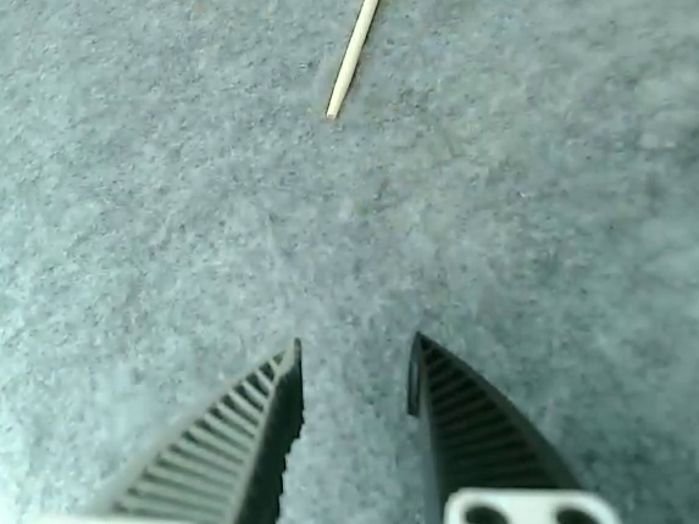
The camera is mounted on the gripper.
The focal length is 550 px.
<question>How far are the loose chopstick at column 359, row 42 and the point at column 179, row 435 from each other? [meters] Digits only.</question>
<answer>0.147</answer>
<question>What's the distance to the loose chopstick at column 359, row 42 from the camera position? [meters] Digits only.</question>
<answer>0.193</answer>
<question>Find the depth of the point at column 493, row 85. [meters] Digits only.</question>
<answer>0.172</answer>
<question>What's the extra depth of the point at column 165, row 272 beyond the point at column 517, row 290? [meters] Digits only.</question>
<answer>0.035</answer>
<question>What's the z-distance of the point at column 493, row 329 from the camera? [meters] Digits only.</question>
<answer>0.147</answer>
